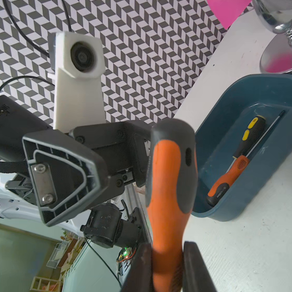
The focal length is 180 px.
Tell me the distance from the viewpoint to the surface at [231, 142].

34 centimetres

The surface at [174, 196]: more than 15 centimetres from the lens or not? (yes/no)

No

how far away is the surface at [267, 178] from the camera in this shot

25 centimetres

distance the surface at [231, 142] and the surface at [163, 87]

38 centimetres

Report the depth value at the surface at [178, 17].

58 centimetres

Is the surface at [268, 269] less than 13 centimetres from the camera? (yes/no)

No

